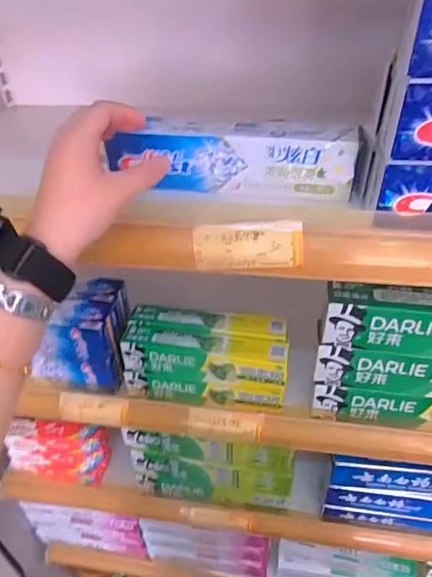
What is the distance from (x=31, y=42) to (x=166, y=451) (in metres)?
0.650

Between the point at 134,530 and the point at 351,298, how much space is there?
64.8 cm

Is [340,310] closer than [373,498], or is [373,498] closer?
[340,310]

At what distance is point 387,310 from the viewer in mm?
399

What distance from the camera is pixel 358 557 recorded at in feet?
2.436

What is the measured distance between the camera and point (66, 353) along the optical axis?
496mm

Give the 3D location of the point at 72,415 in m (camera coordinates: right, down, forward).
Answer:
(-0.180, 0.160, 0.537)

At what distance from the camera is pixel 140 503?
0.695m

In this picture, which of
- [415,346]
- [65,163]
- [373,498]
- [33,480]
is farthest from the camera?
[33,480]

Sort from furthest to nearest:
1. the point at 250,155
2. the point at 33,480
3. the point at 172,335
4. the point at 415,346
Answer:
1. the point at 33,480
2. the point at 172,335
3. the point at 415,346
4. the point at 250,155

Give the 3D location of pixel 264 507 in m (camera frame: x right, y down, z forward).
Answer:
(0.072, 0.329, 0.644)

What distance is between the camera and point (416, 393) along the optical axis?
449 millimetres

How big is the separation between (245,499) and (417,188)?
508 millimetres

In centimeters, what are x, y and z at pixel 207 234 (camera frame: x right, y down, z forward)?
(-0.7, -4.5, 35.6)

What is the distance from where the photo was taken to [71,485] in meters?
0.697

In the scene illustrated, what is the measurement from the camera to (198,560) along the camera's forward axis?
79.4 centimetres

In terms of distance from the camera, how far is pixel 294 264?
0.349 metres

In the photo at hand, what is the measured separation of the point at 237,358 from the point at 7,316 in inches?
10.07

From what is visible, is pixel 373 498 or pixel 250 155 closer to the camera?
pixel 250 155

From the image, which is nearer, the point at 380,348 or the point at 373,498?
the point at 380,348

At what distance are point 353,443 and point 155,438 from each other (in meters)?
0.269

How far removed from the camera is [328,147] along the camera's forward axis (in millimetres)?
358

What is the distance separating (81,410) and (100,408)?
25mm
